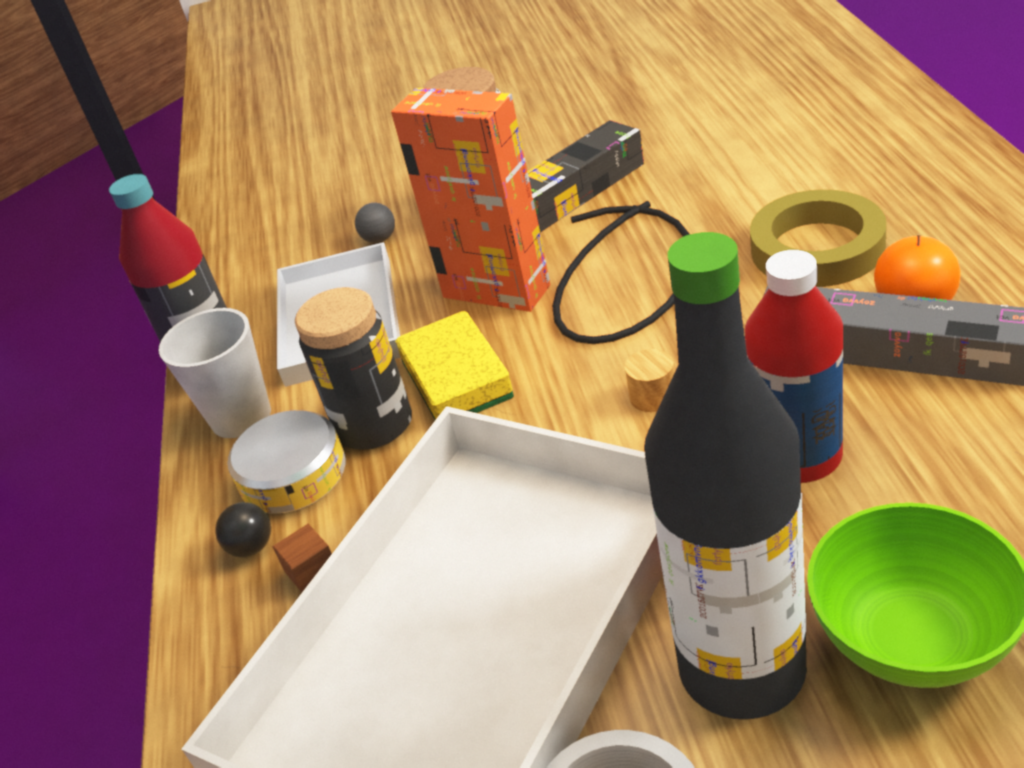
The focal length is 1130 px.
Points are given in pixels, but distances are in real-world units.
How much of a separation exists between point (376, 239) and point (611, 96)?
34.3 cm

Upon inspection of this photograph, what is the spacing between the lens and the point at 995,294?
888 mm

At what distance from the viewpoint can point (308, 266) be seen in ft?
3.542

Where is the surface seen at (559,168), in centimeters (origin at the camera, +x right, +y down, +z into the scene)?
(4.6, -20.7, 108.4)

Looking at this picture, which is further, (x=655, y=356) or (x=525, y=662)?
(x=655, y=356)

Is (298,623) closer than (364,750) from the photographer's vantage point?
No

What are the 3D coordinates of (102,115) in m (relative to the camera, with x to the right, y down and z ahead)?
(-0.978, -0.641, 2.693)

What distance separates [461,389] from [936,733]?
42.1cm

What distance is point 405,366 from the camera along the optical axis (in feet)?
3.123

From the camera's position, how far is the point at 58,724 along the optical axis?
5.656 ft

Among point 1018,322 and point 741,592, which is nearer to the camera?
point 741,592

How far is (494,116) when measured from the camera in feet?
2.863

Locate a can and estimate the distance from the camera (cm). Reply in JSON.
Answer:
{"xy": [287, 461], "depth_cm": 84.2}

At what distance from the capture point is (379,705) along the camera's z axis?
70.1 cm

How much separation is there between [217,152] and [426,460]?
0.678 m

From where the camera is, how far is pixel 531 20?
146.4cm

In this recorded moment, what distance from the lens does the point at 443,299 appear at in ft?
3.362

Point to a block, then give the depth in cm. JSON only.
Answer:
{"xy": [302, 555], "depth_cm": 77.3}

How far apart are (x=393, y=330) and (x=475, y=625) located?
1.050ft
